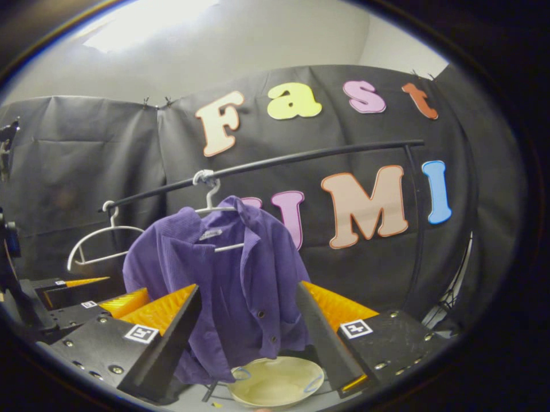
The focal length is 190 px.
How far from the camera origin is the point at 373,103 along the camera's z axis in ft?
2.046

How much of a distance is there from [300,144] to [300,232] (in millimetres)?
384

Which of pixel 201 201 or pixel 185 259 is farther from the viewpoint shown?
pixel 201 201

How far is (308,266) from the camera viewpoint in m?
0.682

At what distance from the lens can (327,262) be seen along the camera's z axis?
2.187 ft

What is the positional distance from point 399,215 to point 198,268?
0.713m

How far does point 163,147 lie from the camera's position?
738mm

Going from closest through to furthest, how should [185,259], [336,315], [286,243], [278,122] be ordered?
1. [336,315]
2. [185,259]
3. [286,243]
4. [278,122]

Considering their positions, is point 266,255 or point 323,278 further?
point 323,278

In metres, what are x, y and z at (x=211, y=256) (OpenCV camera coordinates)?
(-0.122, 0.112, 0.331)

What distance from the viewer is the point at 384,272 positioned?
61.6 centimetres

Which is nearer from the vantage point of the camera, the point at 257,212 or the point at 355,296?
the point at 257,212

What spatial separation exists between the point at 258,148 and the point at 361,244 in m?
0.589

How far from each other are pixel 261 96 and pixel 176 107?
499mm

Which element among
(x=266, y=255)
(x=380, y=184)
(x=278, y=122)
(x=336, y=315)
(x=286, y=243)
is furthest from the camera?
(x=278, y=122)

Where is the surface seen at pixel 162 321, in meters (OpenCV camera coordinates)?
(-0.060, 0.076, 0.069)

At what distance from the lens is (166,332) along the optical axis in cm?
5.9

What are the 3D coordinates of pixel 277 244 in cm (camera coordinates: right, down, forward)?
(0.7, 9.9, 40.7)

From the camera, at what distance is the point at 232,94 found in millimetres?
724

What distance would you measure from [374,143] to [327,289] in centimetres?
62.6

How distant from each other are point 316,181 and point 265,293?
0.472 m

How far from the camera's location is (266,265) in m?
0.371

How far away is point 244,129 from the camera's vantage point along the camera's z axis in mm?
720
